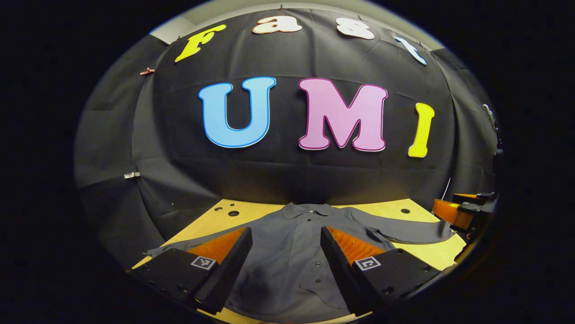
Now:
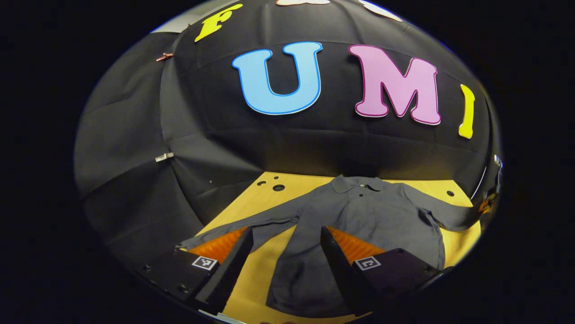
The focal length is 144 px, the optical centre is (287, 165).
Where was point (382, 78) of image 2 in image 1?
[326, 112]
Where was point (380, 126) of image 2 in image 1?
[323, 157]
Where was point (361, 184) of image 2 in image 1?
[310, 210]
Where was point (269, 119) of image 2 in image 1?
[225, 150]
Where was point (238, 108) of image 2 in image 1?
[200, 137]
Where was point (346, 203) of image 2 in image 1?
[294, 226]
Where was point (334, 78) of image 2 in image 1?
[282, 115]
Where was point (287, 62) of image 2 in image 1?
[244, 97]
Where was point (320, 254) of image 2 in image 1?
[265, 270]
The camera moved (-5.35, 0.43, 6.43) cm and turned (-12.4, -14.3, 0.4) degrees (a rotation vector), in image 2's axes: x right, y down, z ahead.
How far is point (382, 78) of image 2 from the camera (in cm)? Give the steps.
Match in image 1: (326, 112)
Lens distortion: too large to triangulate
Depth by eye: about 29.2 cm
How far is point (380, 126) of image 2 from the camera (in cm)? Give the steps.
Match in image 1: (323, 157)
Lens distortion: too large to triangulate
Depth by eye: about 39.8 cm
